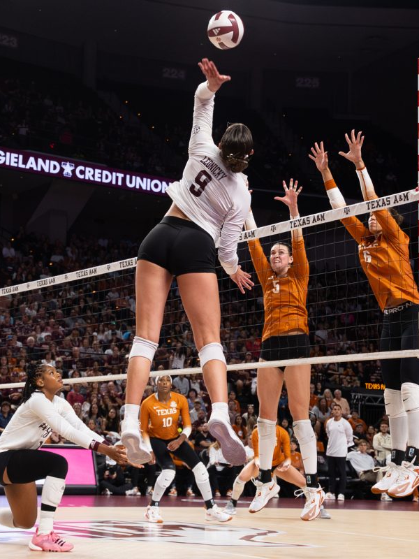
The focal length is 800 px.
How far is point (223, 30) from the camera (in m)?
5.27
